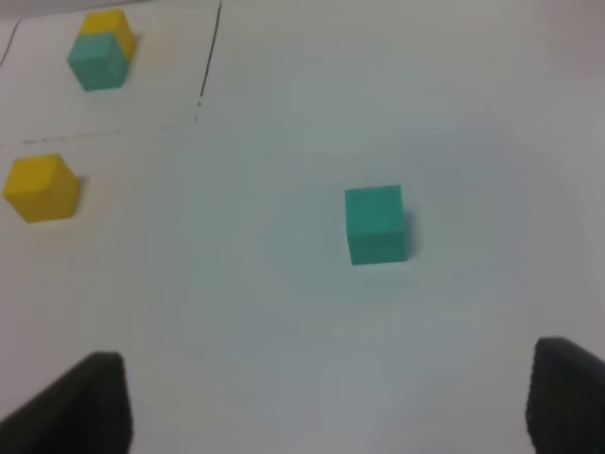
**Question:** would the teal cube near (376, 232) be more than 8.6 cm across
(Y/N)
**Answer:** N

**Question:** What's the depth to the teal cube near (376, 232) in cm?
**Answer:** 38.9

